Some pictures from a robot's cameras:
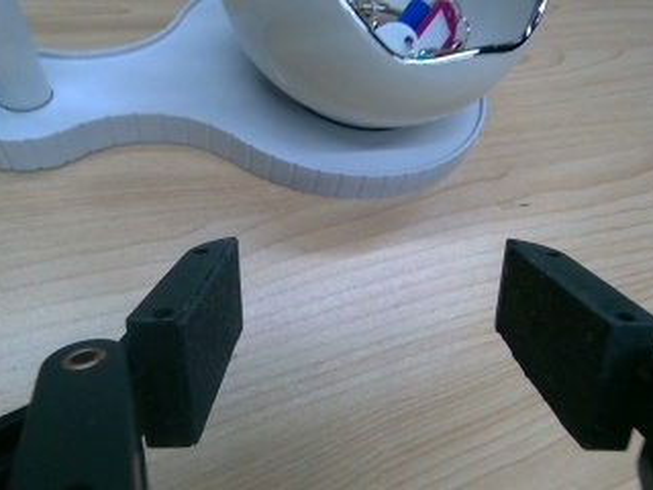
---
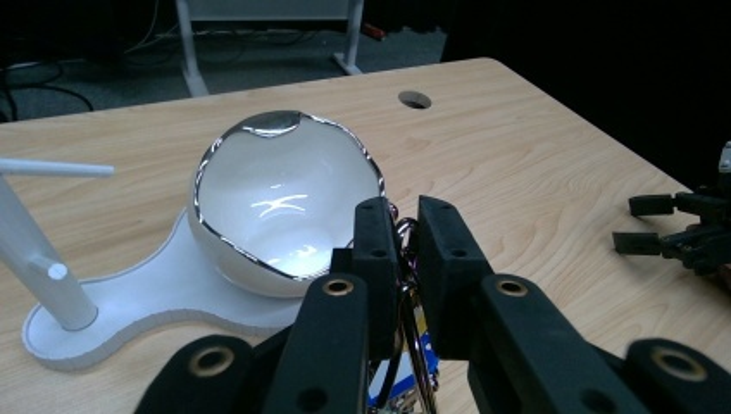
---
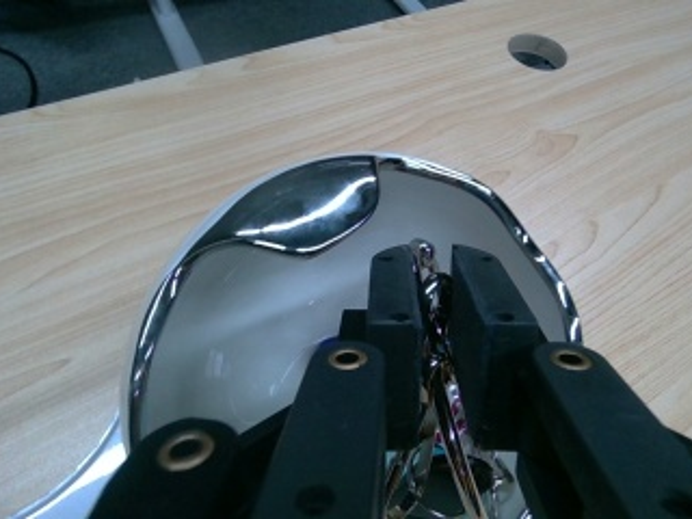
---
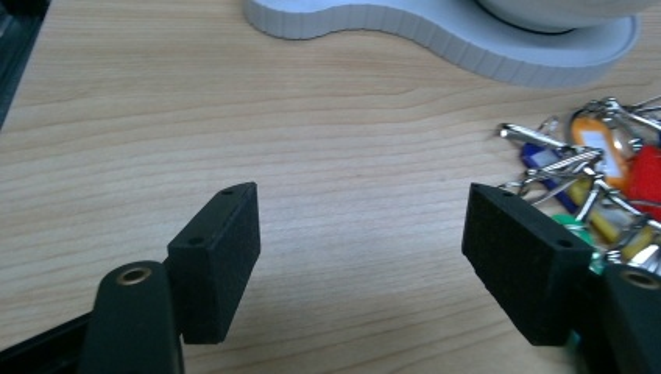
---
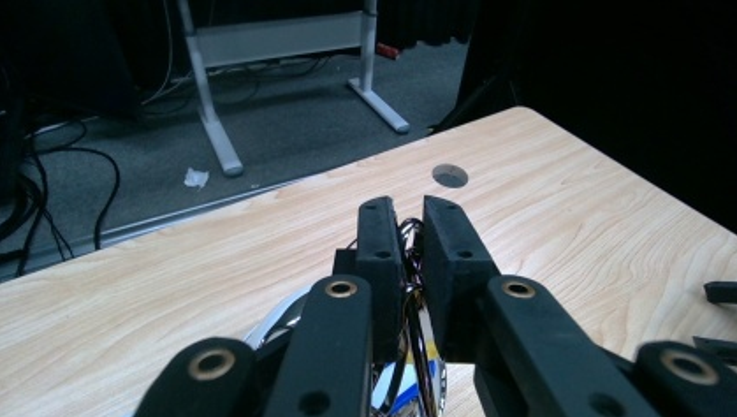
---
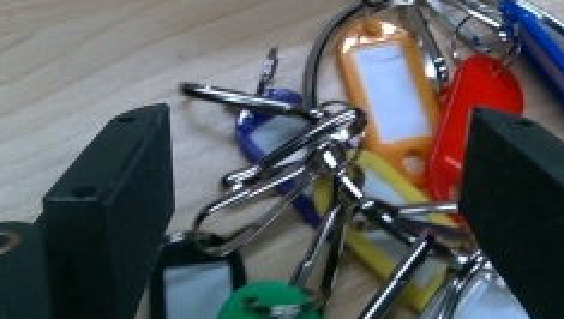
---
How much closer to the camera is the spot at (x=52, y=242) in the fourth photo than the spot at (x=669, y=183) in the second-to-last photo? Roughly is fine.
87cm.
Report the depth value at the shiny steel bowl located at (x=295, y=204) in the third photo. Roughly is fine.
12cm.
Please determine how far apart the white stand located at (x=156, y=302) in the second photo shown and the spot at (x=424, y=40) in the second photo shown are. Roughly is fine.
249cm.
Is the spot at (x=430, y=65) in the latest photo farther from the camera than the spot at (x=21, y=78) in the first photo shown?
No.
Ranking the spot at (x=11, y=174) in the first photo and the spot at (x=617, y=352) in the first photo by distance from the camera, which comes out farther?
The spot at (x=11, y=174) in the first photo.
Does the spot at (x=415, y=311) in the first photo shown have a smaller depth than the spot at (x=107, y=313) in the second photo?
Yes.
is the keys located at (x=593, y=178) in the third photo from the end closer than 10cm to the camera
No.
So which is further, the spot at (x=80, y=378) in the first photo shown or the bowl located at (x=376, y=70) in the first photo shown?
The bowl located at (x=376, y=70) in the first photo shown.
